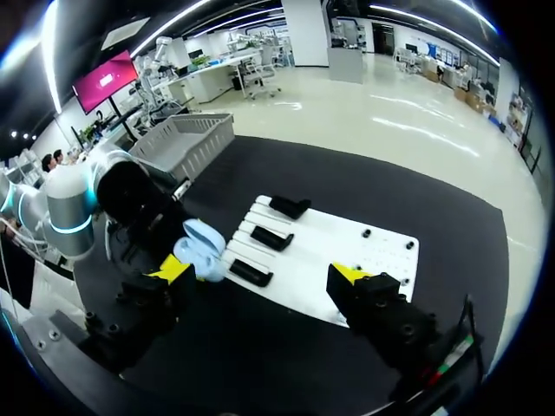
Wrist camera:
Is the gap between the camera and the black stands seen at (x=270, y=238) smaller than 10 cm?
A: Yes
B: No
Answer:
B
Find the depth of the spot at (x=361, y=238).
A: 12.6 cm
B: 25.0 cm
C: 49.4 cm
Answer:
B
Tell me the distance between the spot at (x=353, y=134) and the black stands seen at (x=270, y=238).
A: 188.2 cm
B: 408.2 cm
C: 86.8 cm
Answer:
A
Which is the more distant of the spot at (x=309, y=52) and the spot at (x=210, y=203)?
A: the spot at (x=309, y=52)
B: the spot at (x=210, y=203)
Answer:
A
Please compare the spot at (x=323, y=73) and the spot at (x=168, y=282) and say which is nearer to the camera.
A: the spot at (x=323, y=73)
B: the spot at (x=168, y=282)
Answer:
B
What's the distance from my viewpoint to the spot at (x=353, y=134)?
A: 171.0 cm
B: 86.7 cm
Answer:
A
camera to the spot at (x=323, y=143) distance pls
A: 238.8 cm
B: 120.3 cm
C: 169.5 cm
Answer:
C
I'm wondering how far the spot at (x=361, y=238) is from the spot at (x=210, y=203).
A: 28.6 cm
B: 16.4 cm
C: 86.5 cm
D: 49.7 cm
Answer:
A
